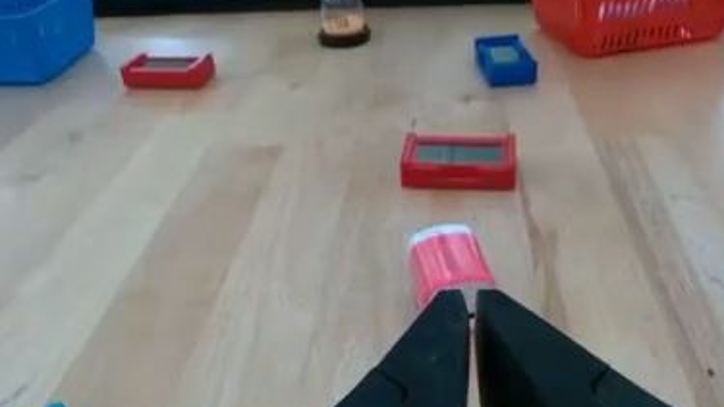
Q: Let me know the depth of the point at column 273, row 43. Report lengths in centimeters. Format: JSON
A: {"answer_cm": 55.4}
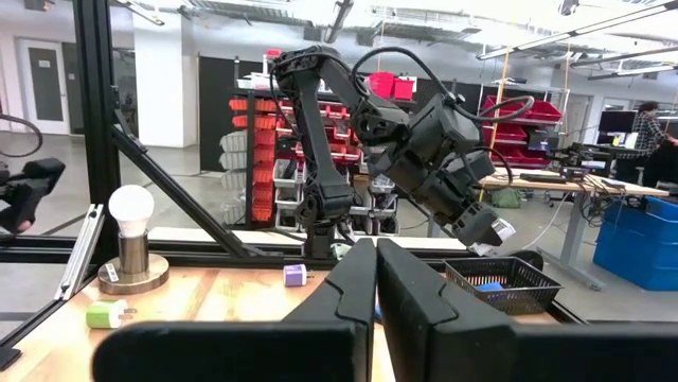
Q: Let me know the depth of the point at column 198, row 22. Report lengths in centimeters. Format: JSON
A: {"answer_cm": 445.4}
